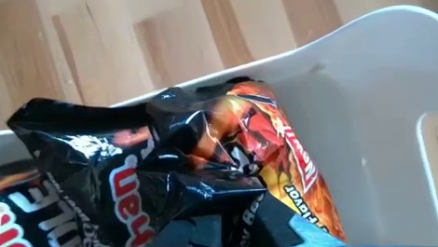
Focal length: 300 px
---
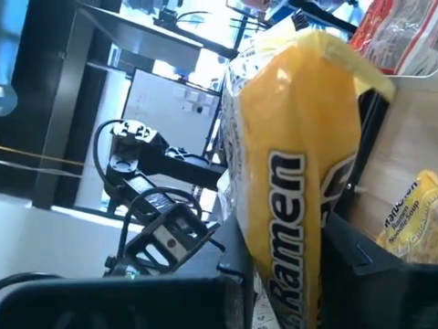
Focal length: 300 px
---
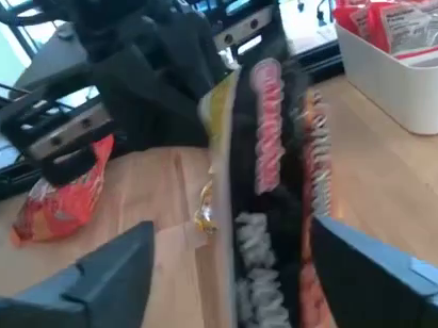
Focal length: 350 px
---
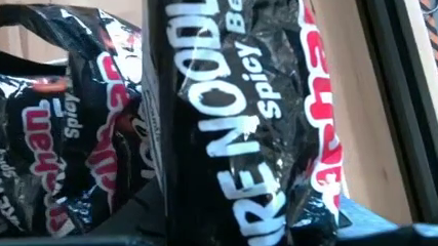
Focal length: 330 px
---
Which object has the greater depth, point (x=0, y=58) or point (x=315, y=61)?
point (x=0, y=58)
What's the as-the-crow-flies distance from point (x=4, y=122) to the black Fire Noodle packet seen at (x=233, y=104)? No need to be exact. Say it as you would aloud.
eleven centimetres
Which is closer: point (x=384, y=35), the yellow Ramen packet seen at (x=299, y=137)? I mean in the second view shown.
the yellow Ramen packet seen at (x=299, y=137)
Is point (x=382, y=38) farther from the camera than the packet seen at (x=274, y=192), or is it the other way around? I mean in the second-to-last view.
point (x=382, y=38)
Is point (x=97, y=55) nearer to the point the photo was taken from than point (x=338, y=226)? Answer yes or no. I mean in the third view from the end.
no
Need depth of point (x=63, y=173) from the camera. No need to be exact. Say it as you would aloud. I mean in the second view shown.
three hundred seven centimetres
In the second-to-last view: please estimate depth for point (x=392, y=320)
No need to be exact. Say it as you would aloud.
seven centimetres
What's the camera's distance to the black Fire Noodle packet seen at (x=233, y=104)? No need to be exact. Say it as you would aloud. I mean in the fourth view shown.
seven centimetres
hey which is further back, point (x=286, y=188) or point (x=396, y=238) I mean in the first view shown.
point (x=396, y=238)
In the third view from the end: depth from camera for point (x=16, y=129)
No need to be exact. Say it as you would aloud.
three hundred centimetres
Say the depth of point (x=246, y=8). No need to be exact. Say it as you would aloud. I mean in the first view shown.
eighteen centimetres
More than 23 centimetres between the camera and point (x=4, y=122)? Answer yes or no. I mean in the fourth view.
no
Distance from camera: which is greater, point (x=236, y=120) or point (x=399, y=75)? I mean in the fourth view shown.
point (x=399, y=75)
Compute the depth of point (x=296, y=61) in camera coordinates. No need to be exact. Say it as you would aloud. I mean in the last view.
seven centimetres
